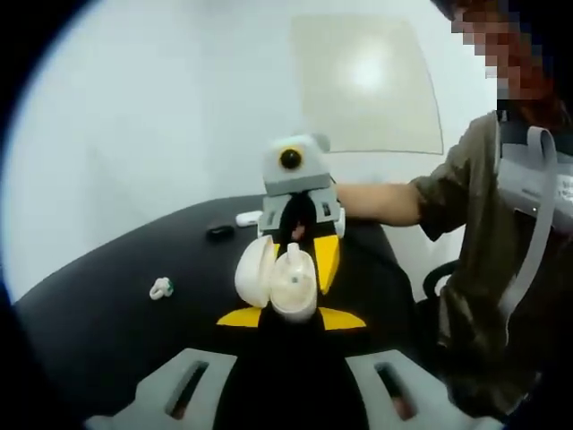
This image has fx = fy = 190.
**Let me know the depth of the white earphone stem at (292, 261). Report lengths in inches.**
4.8 in

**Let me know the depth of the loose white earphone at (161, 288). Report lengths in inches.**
5.7 in

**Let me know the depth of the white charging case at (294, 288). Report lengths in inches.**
4.2 in

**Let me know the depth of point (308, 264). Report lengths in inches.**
4.8 in

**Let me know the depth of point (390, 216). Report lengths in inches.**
11.9 in

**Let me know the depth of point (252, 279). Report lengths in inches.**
3.9 in

